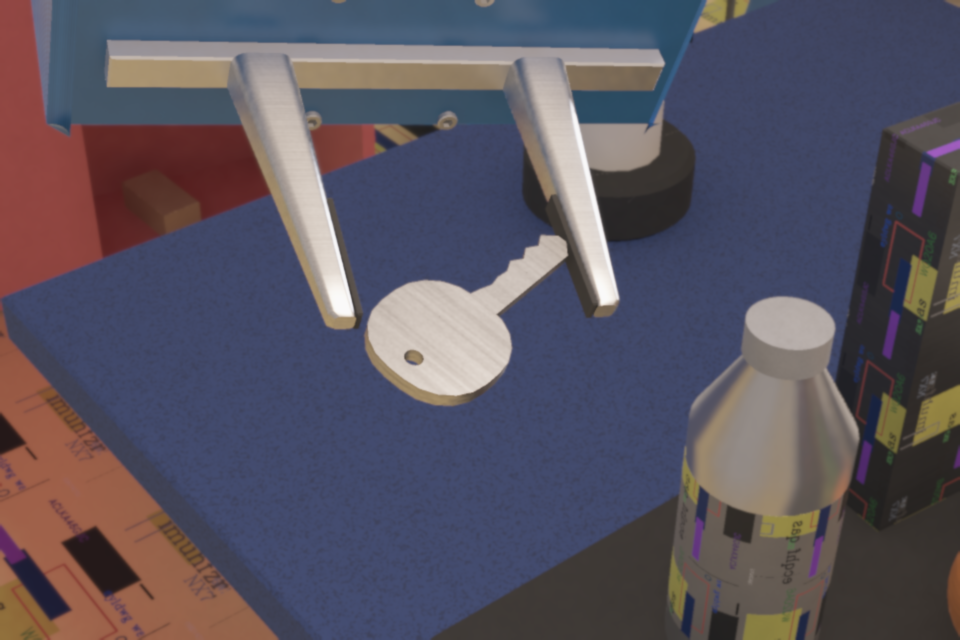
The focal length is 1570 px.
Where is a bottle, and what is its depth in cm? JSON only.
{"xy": [763, 485], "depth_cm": 54.0}
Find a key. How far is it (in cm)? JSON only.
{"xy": [454, 330], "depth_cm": 31.2}
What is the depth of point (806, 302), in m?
0.544
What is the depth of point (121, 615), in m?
1.561
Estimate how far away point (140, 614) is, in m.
1.562
